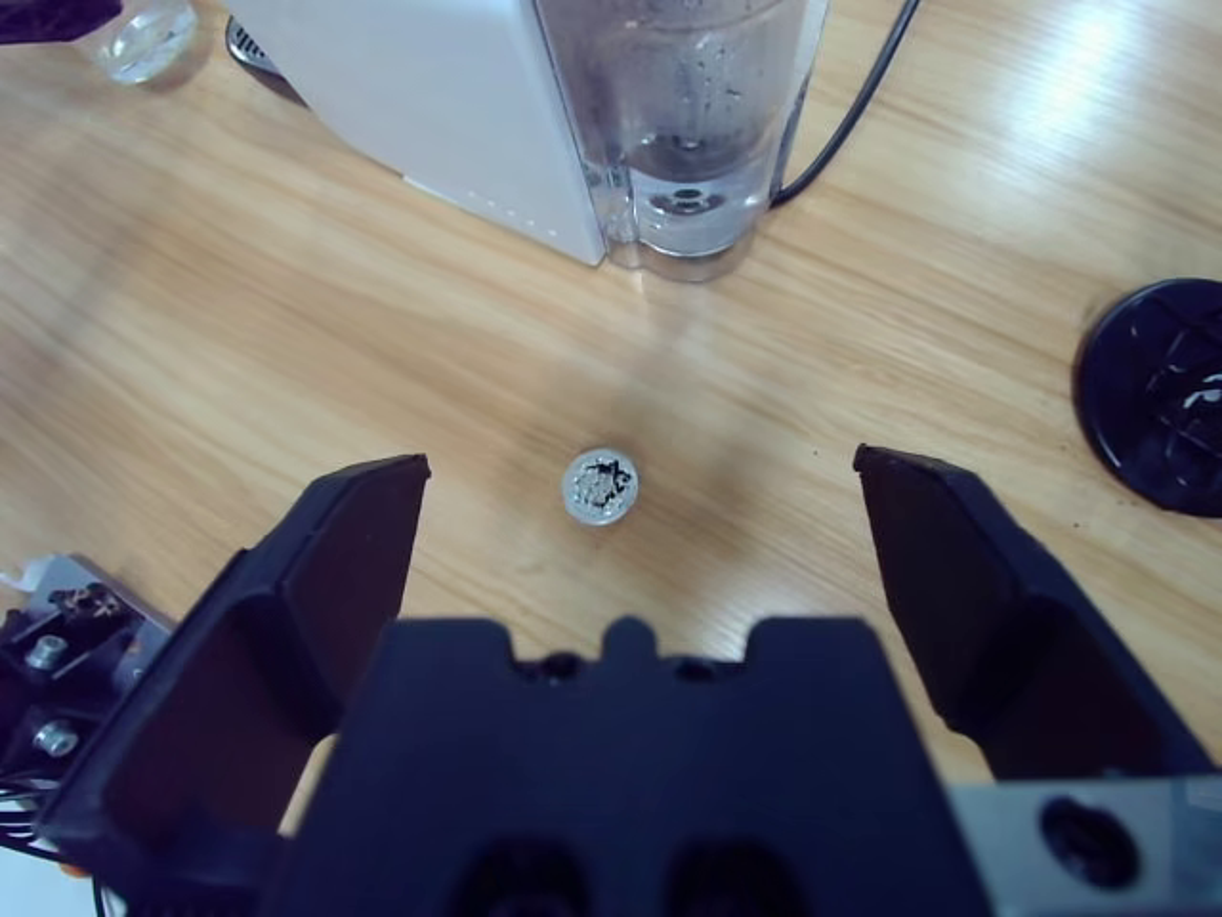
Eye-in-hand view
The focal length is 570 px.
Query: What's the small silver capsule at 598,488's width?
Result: 1.4 inches
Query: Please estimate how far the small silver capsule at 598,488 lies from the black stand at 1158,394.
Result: 9.9 inches
